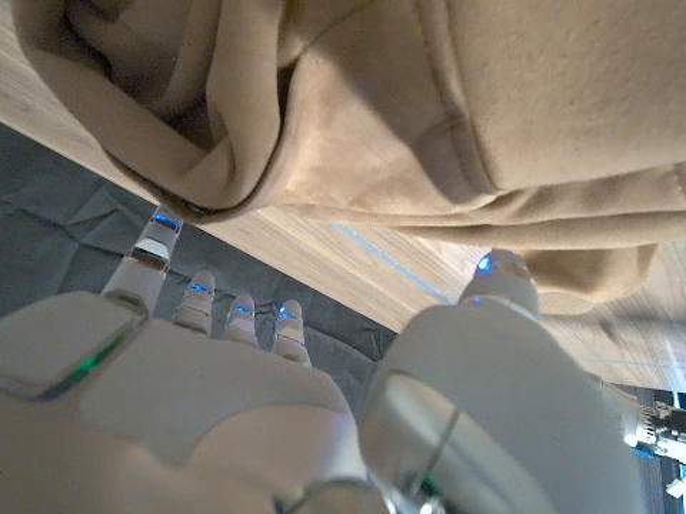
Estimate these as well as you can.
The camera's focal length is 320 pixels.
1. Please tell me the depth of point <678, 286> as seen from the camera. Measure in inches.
15.4in
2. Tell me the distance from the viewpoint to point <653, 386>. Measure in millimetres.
783mm
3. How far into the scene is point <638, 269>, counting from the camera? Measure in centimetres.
30.3cm
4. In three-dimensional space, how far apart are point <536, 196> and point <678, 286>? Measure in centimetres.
33.4cm
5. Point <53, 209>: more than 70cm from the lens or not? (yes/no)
no
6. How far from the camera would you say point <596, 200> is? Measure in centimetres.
17.9cm
